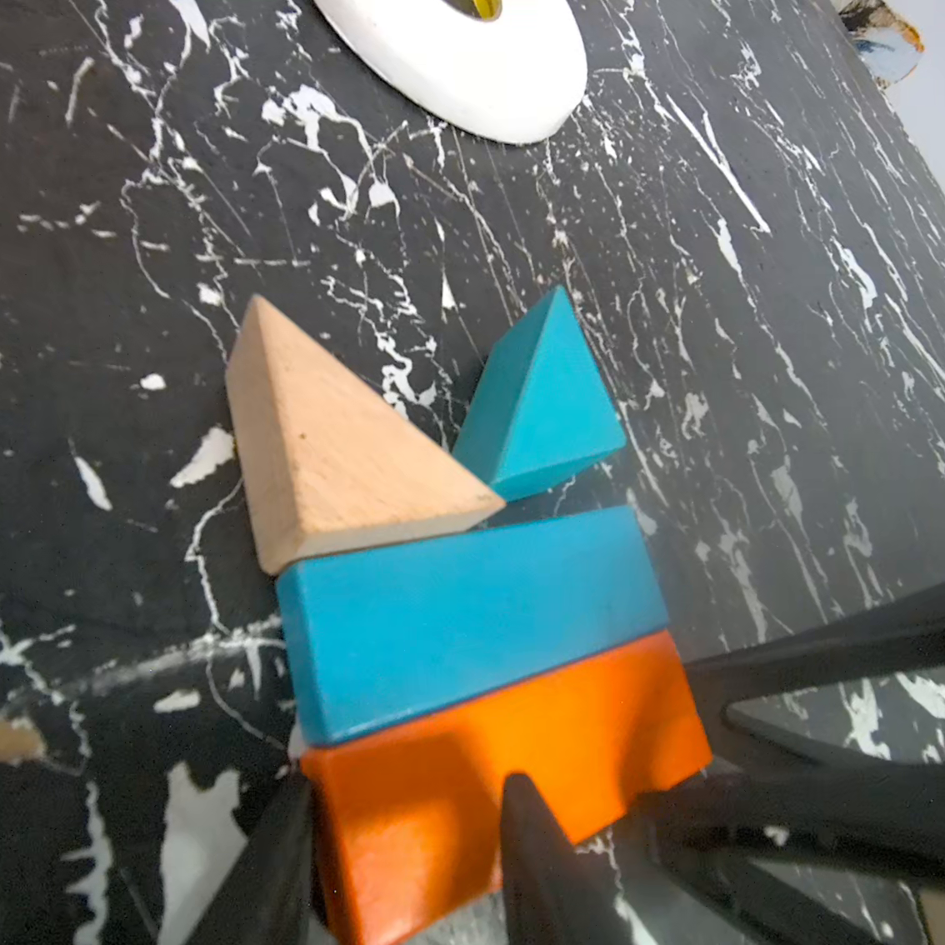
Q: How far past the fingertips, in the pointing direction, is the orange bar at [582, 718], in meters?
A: 0.017 m
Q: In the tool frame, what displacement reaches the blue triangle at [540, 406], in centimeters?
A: 2.6 cm right, 4.9 cm up, 4.8 cm forward
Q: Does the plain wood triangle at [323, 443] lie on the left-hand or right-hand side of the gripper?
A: left
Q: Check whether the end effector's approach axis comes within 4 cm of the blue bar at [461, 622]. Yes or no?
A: yes
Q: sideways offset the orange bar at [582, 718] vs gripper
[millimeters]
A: 33 mm right
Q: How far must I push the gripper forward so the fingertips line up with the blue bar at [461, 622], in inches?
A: 0.9 in
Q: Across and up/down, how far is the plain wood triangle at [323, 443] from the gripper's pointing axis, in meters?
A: 0.015 m left, 0.052 m up
